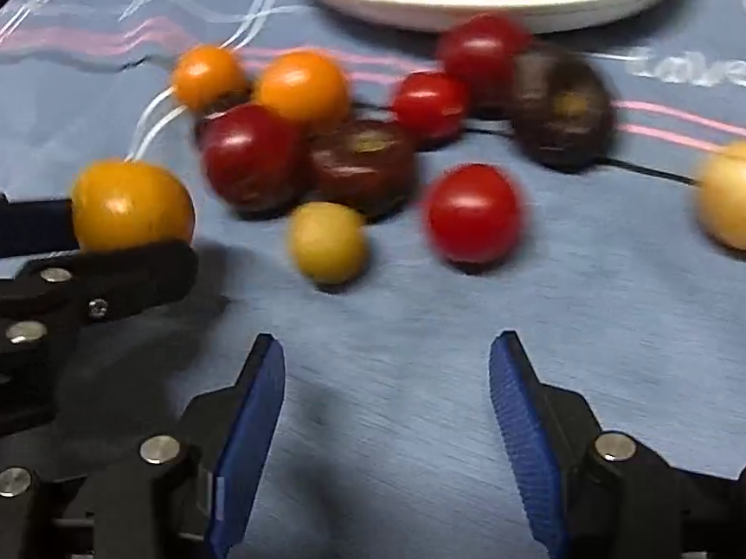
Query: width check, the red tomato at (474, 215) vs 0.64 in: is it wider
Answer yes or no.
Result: Yes.
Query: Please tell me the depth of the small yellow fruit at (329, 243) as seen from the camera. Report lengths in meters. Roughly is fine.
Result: 0.16 m.
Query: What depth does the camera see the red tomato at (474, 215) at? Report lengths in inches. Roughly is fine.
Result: 6 in.
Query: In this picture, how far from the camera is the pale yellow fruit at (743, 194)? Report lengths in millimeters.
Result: 140 mm.
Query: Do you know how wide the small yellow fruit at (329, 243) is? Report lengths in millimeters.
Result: 25 mm.
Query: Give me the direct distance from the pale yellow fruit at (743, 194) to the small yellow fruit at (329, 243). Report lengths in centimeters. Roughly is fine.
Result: 13 cm.
